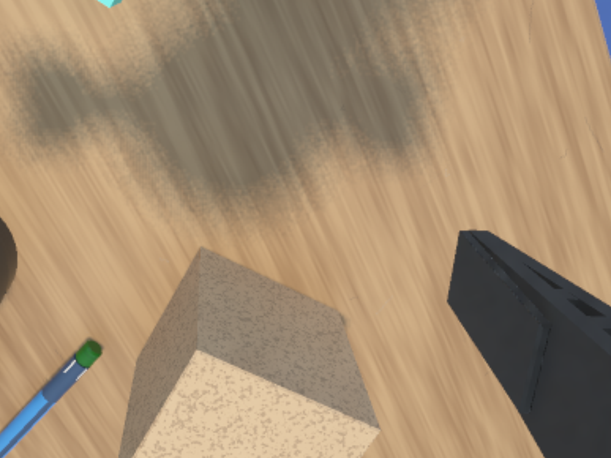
(1) which one is more distant the pen located at (41, 403) or the box located at (243, 408)
Tell me briefly.
Solution: My answer is the pen.
(2) checking depth order, pixel (526, 450) or pixel (41, 112) nearer the camera? Tell me briefly.
Solution: Pixel (41, 112) is nearer.
(3) Along the viewing direction, how far away is pixel (207, 386) (cm)? Tell me briefly.
Solution: About 23 cm from the camera.
(4) How far off is pixel (127, 349) from whoever took this picture (cm)? Tell me briefly.
Solution: Its depth is about 32 cm.
(5) How far would I have to move to get from the box located at (243, 408) to the pen located at (41, 403) in a straight line (cm)? Tell me briefly.
Solution: Just about 14 cm.
(6) How far off is pixel (60, 59) from whoever took this picture (cm)? Tell me briefly.
Solution: It's 26 cm away.
